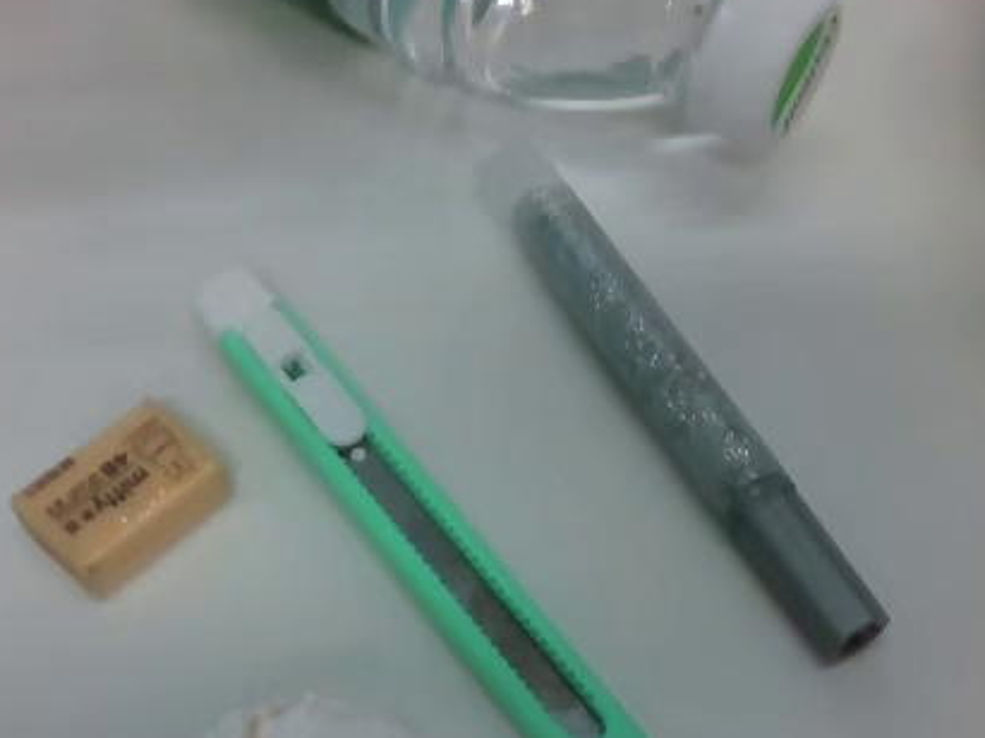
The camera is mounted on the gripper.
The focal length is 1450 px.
If the bottle @ 729,56 is dragged toward the eraser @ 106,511, which side of the bottle @ 729,56 leads, left or right? Answer in JSON.
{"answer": "left"}
If you pan a magnifier downward starting at the photo's top edge, which of the eraser or the bottle @ 729,56 does it pass over first? Answer in JSON.
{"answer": "the bottle"}
If the photo were read like a map with north at the top, which of the eraser or the bottle @ 729,56 would be further south? Answer in JSON.
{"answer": "the eraser"}
Would moving the eraser leftward in the camera view bring it horizontally closer to the bottle @ 729,56? Answer in JSON.
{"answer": "no"}
